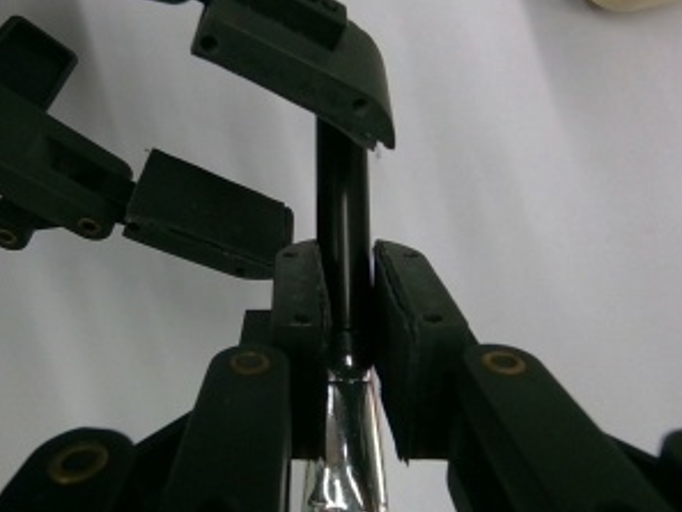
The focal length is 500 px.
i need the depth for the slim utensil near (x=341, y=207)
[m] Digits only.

0.090

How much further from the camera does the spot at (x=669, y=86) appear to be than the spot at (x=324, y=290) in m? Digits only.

0.134

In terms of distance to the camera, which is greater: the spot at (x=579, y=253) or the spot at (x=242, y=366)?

spot at (x=579, y=253)

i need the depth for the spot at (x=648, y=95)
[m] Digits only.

0.216

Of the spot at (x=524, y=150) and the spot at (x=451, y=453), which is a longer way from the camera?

spot at (x=524, y=150)

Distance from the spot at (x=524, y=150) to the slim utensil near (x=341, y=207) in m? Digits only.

0.145

